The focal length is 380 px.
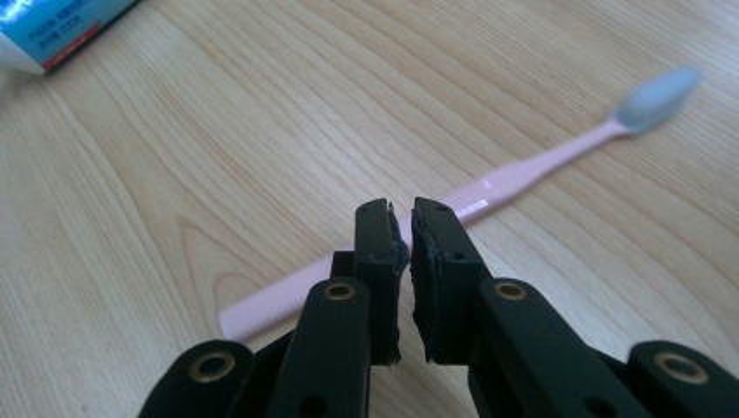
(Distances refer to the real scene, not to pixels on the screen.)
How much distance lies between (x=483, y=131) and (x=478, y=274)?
0.297ft

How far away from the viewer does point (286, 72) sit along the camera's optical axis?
17.7 centimetres

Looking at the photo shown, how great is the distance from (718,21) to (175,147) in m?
0.24

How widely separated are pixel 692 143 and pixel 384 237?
0.13m

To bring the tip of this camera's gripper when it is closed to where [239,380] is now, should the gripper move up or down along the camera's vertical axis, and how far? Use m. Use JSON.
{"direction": "down", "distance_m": 0.017}

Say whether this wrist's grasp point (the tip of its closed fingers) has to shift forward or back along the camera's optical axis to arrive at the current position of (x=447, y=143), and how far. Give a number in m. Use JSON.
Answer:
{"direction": "forward", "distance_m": 0.038}

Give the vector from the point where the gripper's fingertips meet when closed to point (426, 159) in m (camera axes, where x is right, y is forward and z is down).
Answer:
(0.014, 0.037, -0.028)

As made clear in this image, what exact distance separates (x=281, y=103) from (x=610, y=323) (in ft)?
0.50

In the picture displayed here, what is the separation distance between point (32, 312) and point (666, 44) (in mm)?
276

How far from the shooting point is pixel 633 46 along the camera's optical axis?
0.514 feet

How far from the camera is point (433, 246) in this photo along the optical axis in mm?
82

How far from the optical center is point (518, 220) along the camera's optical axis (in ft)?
0.44

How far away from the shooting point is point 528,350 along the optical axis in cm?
5.7

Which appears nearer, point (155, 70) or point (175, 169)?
point (175, 169)

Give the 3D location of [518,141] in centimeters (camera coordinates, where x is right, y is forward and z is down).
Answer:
(5.9, 14.7, -2.6)

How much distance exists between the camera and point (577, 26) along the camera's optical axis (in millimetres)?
164

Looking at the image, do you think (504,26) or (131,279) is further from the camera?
(504,26)

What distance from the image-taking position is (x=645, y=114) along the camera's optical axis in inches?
5.58

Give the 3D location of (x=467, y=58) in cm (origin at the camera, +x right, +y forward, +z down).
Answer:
(4.4, 16.5, -6.7)

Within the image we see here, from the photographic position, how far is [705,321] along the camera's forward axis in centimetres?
11.5

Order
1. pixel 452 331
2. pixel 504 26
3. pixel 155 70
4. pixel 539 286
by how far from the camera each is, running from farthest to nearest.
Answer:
1. pixel 155 70
2. pixel 504 26
3. pixel 539 286
4. pixel 452 331

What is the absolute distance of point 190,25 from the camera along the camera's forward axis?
0.654 feet

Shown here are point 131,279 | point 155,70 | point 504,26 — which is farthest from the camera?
point 155,70

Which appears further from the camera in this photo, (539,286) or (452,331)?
(539,286)

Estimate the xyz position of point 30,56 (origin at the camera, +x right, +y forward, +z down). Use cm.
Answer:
(-16.0, 17.9, -7.3)

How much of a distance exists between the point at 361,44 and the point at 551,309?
0.15 m

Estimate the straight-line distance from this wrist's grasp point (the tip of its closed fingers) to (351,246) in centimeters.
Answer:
3.1
